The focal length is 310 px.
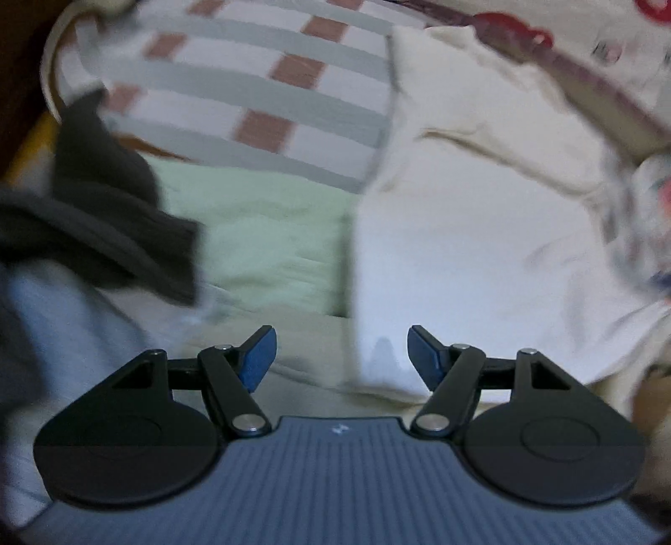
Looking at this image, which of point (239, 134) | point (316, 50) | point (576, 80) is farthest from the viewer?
point (576, 80)

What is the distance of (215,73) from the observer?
0.368 meters

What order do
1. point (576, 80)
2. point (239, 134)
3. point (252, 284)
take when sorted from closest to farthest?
point (252, 284)
point (239, 134)
point (576, 80)

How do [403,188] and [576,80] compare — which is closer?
[403,188]

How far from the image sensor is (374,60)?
43.5cm

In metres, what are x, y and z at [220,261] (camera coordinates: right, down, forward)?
(-0.114, 0.002, 0.290)

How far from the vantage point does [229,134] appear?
1.151 feet

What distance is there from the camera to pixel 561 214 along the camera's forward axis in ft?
1.415

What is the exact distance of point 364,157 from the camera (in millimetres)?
383

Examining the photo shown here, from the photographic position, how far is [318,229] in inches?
12.96

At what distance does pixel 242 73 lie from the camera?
37.7cm

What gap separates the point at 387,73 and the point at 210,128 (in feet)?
0.936

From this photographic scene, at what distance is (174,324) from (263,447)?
24.8cm

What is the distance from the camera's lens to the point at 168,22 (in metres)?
0.376

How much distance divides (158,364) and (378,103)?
434 mm

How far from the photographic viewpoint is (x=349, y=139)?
385mm

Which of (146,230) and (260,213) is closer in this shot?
(146,230)

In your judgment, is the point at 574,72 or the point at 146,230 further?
the point at 574,72

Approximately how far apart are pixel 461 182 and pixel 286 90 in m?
0.273

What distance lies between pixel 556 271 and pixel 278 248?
0.359 m

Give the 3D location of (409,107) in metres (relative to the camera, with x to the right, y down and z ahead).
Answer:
(0.106, -0.226, 0.420)

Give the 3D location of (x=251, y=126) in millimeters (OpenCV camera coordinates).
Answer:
(-108, -167, 360)

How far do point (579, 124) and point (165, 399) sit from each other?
0.835m
